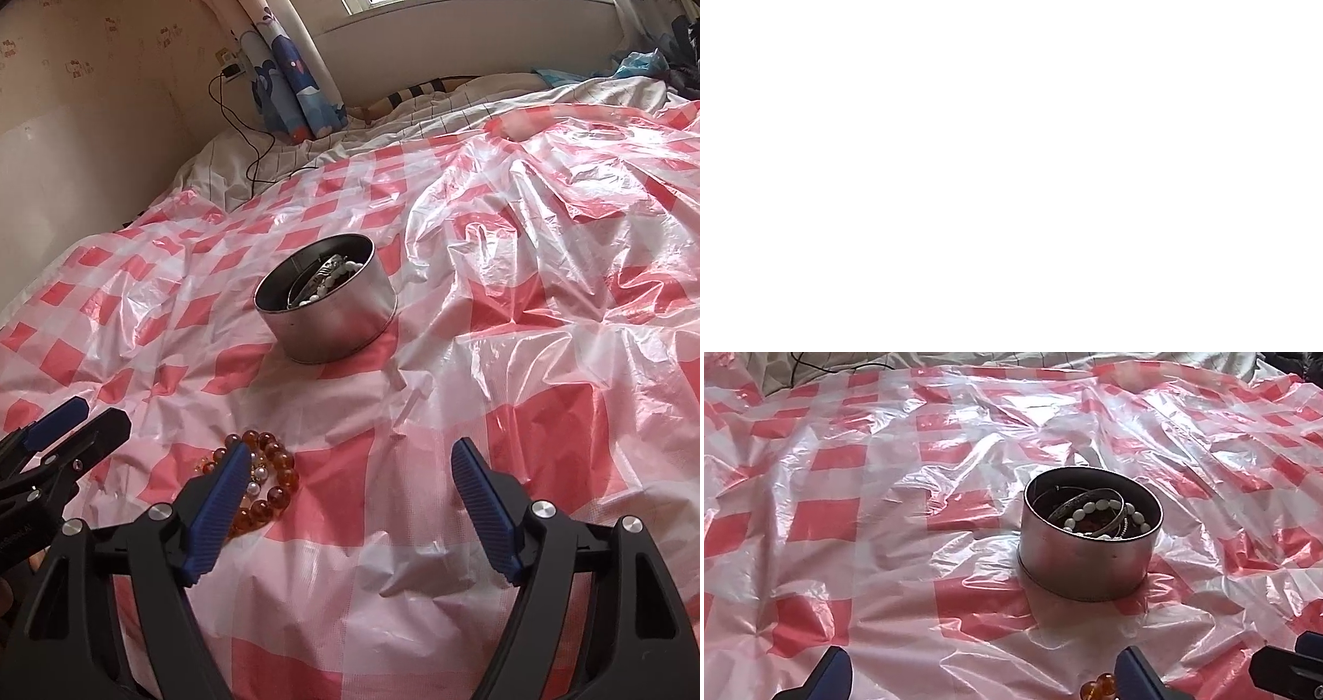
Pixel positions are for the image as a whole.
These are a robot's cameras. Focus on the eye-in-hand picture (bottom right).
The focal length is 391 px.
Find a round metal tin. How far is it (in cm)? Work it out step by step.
Location: (1082, 563)
Edge pixels: (1022, 513), (1152, 556)
Span in pixels = √((1152 − 1022)² + (556 − 513)²) = 137 px
Physical span ≈ 8.9 cm
Distance from the camera = focal length × physical span ÷ span in pixels = 391 × 8.9 ÷ 137 = 25.4 cm
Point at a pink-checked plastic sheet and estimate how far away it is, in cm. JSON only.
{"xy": [730, 529], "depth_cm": 29.1}
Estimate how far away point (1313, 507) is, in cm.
32.0
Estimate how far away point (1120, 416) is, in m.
0.51
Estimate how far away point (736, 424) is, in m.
0.44
